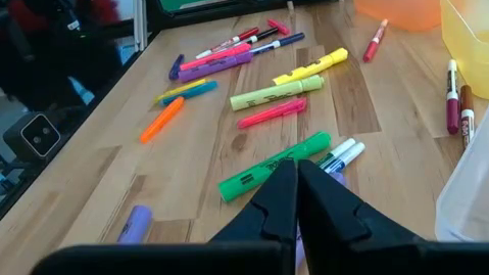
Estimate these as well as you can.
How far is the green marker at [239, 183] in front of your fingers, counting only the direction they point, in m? Roughly 0.162 meters.
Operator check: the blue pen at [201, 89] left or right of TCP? Left.
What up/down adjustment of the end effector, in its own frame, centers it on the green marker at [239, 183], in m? 0.106 meters down.
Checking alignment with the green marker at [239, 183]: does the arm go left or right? Left.
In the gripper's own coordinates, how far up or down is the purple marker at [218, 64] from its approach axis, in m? 0.053 meters down.
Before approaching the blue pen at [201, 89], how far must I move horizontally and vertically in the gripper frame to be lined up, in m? 0.106 meters left; 0.075 meters down.
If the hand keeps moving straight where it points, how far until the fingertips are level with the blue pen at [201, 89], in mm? Roughly 361 millimeters.
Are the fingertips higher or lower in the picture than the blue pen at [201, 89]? Lower.
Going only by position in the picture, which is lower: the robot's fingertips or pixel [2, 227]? Pixel [2, 227].
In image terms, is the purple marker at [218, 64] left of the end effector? Yep.
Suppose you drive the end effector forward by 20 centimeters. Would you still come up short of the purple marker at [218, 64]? Yep.
